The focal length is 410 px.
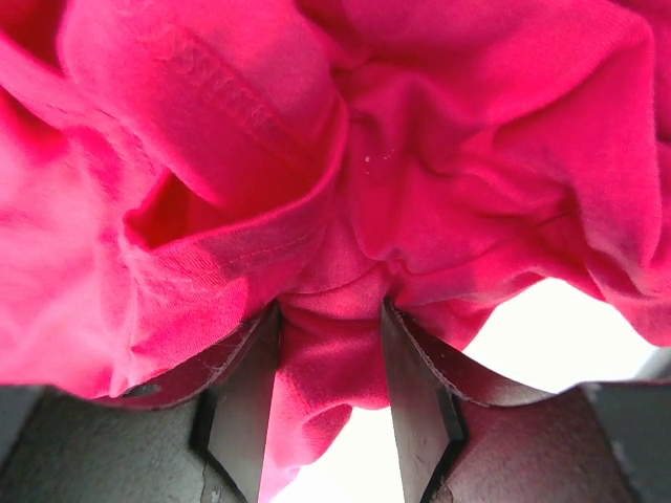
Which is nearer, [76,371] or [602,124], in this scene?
[602,124]

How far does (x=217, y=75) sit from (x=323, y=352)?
3.55 inches

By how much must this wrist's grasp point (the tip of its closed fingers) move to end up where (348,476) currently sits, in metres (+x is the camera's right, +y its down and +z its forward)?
(0.010, 0.095, 0.061)

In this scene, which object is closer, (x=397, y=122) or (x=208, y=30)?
(x=208, y=30)

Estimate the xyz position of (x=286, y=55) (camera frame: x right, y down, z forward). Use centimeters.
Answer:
(-1.1, -4.7, 9.7)

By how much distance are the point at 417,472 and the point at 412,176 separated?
76 millimetres

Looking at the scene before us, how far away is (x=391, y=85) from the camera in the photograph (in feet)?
0.350

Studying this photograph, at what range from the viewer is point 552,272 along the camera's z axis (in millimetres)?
121

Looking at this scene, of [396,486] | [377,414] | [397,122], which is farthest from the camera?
[396,486]

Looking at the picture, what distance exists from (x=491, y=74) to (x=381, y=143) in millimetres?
32

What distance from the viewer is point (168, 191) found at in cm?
11.1

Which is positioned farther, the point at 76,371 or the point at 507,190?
the point at 76,371

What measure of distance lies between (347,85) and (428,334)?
70mm

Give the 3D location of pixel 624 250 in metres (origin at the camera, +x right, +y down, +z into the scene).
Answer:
(0.077, 0.000, 0.107)

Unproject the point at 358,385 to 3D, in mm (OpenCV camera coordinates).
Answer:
(9, 46, 143)

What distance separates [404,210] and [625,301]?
6.7cm

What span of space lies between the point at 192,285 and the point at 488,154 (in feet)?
0.285

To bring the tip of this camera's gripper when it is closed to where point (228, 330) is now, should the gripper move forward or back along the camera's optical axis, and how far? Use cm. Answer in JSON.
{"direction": "back", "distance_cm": 2.4}

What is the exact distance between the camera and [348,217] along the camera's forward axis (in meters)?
0.123

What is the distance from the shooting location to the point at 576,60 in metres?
0.096

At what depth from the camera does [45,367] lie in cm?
15.6

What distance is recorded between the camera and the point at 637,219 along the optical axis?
10.1 cm

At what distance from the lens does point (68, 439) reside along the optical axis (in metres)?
0.038

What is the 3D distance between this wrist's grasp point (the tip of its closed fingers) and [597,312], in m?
0.102

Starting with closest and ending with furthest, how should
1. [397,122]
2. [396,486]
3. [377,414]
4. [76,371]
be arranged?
[397,122] → [76,371] → [377,414] → [396,486]

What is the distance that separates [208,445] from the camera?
67mm

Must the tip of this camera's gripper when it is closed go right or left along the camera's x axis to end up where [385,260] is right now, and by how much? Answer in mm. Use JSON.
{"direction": "right", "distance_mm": 18}
